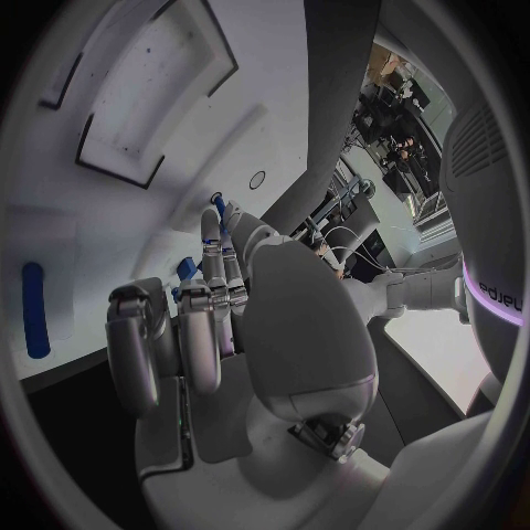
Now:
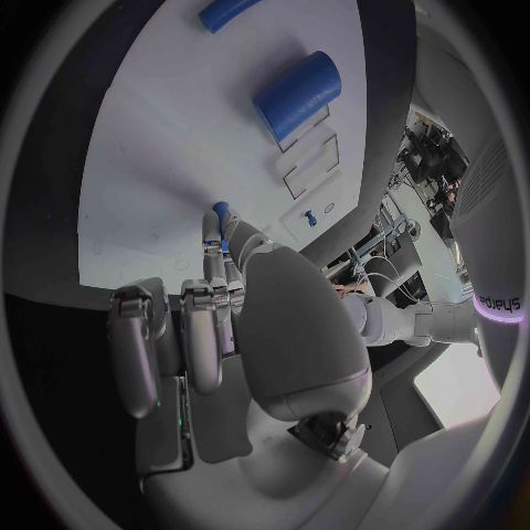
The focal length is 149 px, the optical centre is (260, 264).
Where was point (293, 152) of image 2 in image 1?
[110, 89]
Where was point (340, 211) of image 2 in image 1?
[282, 181]
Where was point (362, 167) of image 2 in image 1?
[309, 106]
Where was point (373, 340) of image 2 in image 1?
hidden
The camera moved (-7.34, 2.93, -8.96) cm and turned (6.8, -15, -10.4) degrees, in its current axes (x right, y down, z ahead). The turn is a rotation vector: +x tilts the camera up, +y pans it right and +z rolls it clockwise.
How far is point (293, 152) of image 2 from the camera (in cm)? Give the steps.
Same point in image 1: (110, 89)
Lens distortion: too large to triangulate
Estimated depth ≈ 13.3 cm
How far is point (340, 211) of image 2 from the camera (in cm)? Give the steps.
Same point in image 1: (282, 181)
Lens distortion: too large to triangulate
Estimated depth ≈ 29.1 cm
